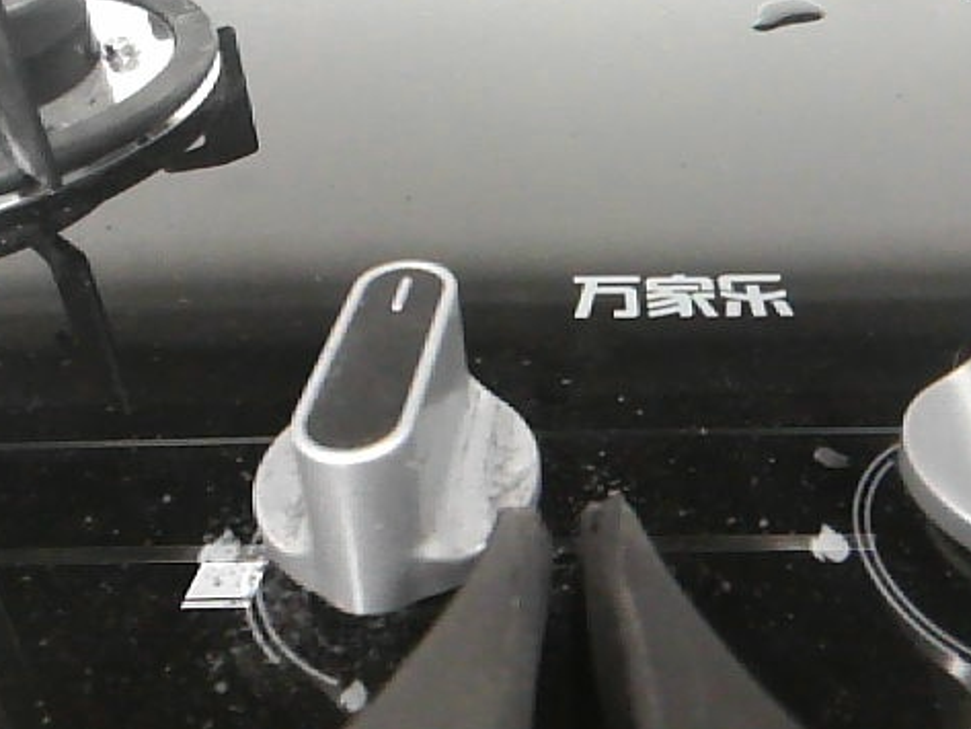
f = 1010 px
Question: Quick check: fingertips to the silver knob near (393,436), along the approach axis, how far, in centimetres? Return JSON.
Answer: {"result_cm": 1.6}

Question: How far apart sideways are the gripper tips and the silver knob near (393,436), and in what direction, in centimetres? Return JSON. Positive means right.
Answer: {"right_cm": -2.1}

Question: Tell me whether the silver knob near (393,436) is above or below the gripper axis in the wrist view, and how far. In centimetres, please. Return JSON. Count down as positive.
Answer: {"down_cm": -1.0}

